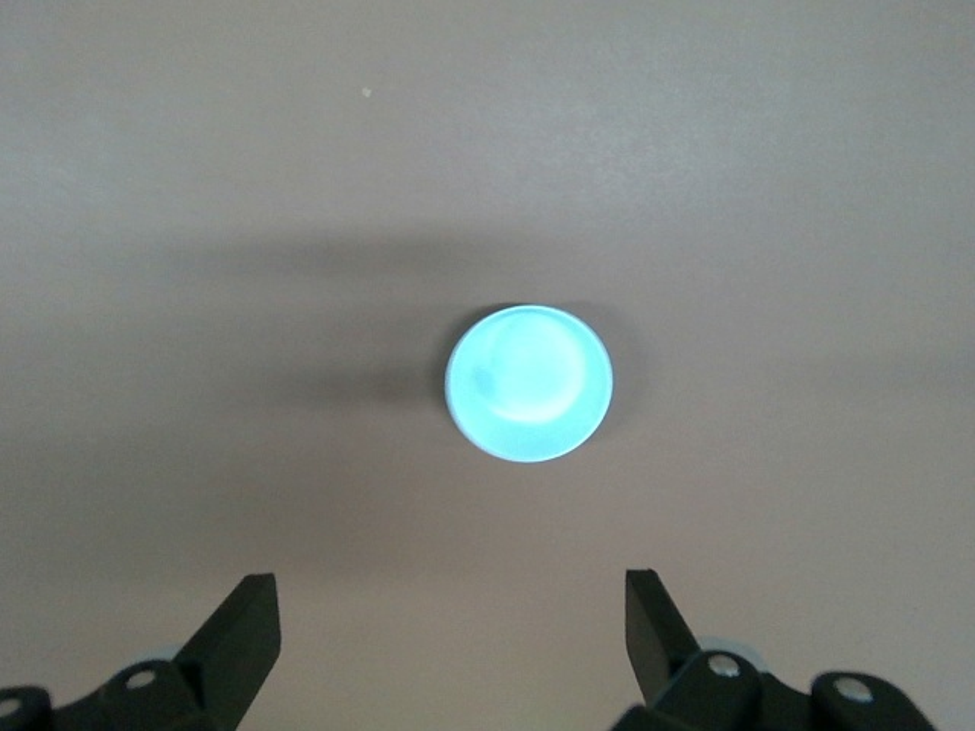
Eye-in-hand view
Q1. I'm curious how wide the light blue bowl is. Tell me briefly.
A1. 12.7 centimetres, roughly.

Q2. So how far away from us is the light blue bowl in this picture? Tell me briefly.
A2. The camera is 47.1 centimetres from the light blue bowl.

